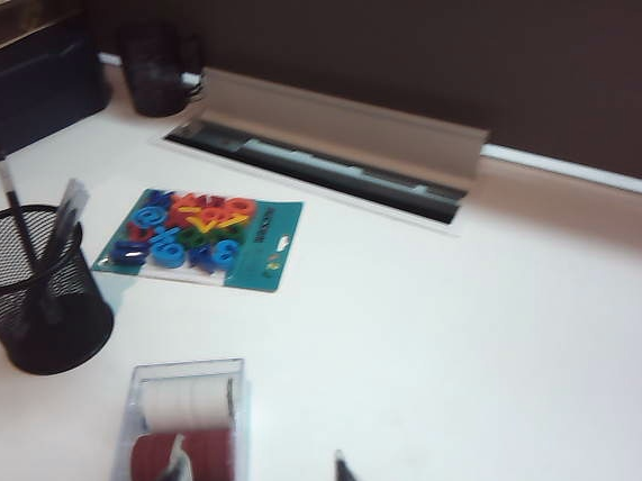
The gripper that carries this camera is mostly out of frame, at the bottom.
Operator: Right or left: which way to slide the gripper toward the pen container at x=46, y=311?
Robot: Left
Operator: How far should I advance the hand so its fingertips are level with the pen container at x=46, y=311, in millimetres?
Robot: Approximately 224 millimetres
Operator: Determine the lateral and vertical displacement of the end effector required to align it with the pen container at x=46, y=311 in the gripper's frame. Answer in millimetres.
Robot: 177 millimetres left, then 131 millimetres down
